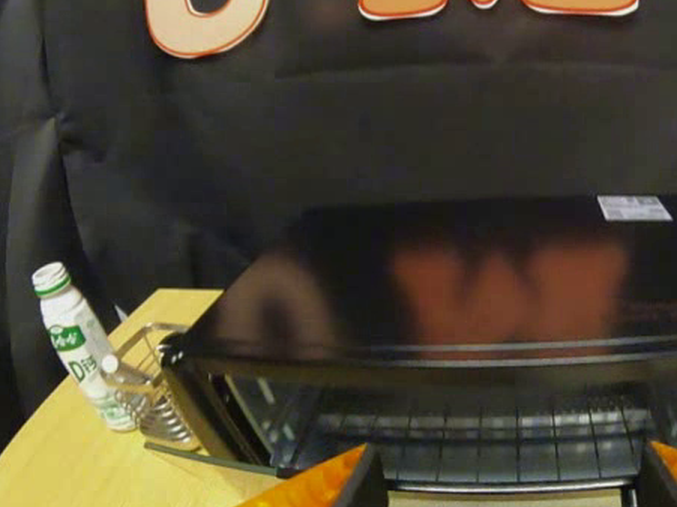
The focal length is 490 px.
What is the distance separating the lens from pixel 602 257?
217 mm

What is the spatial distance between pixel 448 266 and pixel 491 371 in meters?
0.087

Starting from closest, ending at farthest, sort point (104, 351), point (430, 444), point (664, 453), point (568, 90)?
point (664, 453), point (430, 444), point (104, 351), point (568, 90)

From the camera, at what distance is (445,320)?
0.194 metres

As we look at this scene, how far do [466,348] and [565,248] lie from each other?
0.335ft

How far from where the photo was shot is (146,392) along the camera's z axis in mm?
398

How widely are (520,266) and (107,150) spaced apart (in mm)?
830

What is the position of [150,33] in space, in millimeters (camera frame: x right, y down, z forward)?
(-337, -389, 684)

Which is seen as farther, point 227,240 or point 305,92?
point 227,240

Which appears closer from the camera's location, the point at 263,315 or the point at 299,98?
the point at 263,315

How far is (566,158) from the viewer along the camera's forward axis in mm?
538

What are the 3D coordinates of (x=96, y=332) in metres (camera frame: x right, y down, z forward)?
(-0.218, 0.074, 0.389)

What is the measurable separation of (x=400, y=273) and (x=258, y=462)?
143mm

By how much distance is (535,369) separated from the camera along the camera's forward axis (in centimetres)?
15.8

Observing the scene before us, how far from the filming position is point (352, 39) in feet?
1.871

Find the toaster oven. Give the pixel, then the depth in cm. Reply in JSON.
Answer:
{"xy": [491, 374], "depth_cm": 16.3}

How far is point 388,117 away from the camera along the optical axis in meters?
0.601

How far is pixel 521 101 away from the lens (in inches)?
20.76
